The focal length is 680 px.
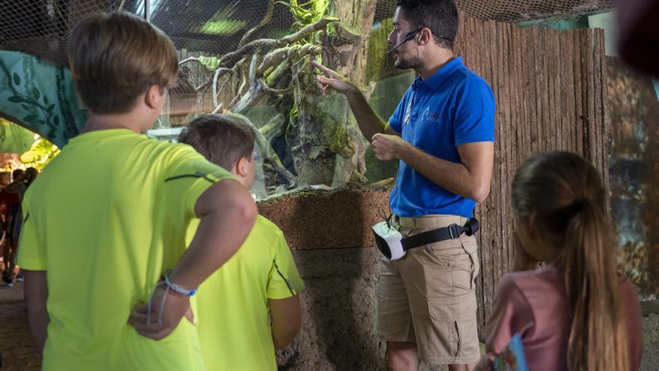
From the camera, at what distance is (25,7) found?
476 cm

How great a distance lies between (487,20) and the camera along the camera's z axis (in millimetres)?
4473

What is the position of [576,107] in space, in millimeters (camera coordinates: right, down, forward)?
(1822, -573, 4973)

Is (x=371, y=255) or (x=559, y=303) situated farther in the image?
(x=371, y=255)

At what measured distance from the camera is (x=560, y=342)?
179cm

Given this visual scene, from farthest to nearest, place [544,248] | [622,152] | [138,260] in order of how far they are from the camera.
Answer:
[622,152] > [544,248] > [138,260]

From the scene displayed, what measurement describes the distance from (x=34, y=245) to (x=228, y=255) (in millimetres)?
544

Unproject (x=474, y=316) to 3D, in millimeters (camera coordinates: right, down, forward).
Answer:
(619, 560, 2887)

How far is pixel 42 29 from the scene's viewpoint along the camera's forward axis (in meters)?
5.01

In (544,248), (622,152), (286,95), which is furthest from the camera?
(622,152)

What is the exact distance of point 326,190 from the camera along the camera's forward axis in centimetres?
371

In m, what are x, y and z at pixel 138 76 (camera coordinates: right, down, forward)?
(-0.45, -0.26, 1.60)

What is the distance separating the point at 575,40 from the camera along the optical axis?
4.94m

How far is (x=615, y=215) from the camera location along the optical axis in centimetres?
617

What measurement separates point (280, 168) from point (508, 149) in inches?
61.1

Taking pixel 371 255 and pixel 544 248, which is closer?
pixel 544 248

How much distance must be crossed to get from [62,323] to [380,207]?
2390mm

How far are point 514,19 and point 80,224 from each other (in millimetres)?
4134

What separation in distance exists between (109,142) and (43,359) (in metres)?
0.56

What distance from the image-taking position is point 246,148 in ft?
7.23

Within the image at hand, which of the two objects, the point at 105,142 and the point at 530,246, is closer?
the point at 105,142

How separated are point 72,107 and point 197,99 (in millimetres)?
1881

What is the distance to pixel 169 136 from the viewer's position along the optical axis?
392cm
